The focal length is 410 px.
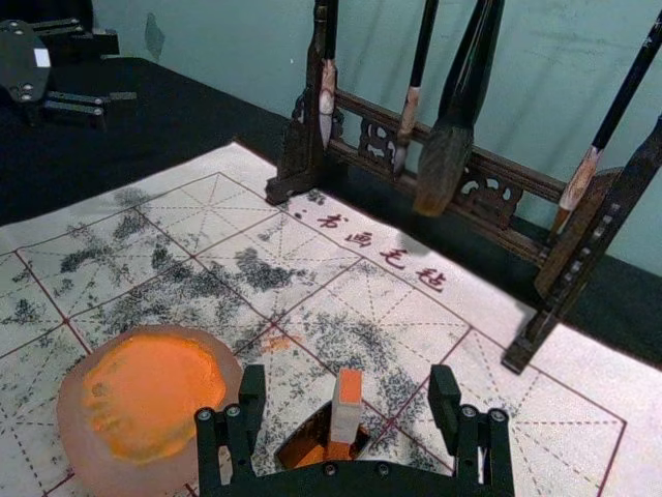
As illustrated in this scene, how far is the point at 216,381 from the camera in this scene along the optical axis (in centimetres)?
22.7

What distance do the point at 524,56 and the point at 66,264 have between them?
0.410 m

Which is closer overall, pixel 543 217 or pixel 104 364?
pixel 104 364

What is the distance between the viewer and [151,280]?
1.012ft

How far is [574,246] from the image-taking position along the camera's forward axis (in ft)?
0.795

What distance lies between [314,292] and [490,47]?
19.3 cm

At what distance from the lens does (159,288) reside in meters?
0.303

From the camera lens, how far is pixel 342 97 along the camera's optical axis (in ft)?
1.105

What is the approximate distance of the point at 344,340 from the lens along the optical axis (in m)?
0.274

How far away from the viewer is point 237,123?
0.533 meters

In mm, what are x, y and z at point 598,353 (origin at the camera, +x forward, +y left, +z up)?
(274, -183, -71)

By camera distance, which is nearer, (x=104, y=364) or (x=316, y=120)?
(x=104, y=364)

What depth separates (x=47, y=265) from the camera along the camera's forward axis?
0.313 meters

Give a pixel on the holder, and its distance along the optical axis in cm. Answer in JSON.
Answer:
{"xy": [299, 440], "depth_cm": 18.8}

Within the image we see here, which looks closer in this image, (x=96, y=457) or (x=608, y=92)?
(x=96, y=457)

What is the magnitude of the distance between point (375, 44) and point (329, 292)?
0.281 m

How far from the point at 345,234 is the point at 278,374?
5.94 inches

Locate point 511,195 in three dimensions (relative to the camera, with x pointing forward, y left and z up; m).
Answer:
(0.266, -0.120, 0.035)
